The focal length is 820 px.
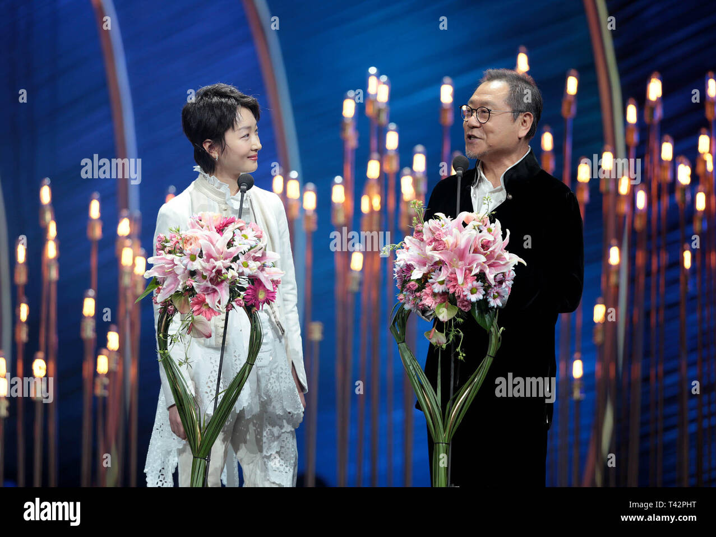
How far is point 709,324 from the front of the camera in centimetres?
404

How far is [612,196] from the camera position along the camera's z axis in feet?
13.4

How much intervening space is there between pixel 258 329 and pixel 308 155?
1477 mm

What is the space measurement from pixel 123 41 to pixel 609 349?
286 centimetres

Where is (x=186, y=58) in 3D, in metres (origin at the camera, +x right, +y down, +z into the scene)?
(-0.85, -1.05, 4.09)

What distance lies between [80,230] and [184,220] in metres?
1.05

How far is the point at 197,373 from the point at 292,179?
50.0 inches

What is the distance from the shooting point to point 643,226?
407 centimetres

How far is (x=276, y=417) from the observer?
10.8ft

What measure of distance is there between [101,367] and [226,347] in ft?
3.60

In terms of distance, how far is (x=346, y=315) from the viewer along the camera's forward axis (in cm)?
411

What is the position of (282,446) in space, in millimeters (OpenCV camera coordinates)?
(-304, 715, 3303)

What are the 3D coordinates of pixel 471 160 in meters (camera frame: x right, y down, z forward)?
(0.56, -0.54, 4.08)

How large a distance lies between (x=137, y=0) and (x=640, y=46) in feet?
8.25

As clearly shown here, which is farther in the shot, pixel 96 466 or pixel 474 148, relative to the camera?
pixel 96 466

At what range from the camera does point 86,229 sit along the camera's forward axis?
4.07 metres

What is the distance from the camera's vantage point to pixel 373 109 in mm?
4094

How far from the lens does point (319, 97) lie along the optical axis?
13.5 feet

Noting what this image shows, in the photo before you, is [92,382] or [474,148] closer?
[474,148]

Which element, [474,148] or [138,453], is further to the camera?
[138,453]

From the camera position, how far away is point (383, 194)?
4.11 m
